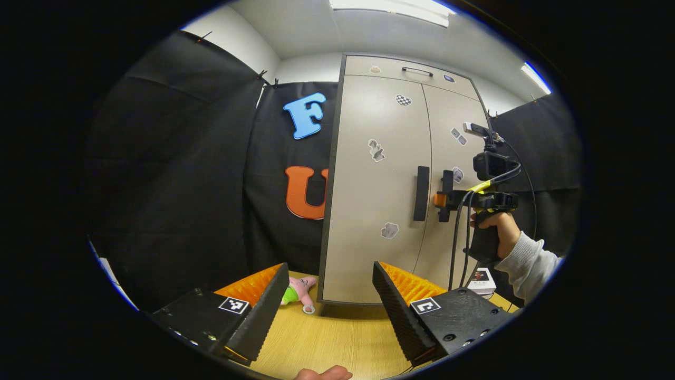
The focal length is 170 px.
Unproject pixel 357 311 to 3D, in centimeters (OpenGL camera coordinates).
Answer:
(8.2, -51.6, -49.3)

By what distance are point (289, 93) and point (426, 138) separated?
932 millimetres

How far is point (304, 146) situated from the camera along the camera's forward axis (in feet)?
2.90

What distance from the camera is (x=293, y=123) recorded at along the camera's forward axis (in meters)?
0.90

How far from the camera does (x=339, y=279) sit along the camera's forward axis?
40.9 centimetres

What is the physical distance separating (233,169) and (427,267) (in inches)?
35.96

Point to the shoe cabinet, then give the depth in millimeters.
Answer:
[389,179], 392 millimeters

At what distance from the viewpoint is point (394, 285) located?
0.10m

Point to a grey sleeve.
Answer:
[530,263]

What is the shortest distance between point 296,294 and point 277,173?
2.245ft

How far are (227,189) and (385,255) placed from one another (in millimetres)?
737

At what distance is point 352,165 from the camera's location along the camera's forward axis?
39.9 centimetres

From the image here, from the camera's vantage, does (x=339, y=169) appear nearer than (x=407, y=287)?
No

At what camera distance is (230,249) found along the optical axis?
69.1 centimetres

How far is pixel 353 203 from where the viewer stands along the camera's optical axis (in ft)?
1.32

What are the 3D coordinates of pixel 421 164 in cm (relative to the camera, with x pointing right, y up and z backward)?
(21.4, 8.0, -38.4)

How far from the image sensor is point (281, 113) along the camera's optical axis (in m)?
0.89

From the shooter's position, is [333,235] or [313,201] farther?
[313,201]

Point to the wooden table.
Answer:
(338, 338)

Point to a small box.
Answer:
(480,279)

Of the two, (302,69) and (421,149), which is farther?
(302,69)
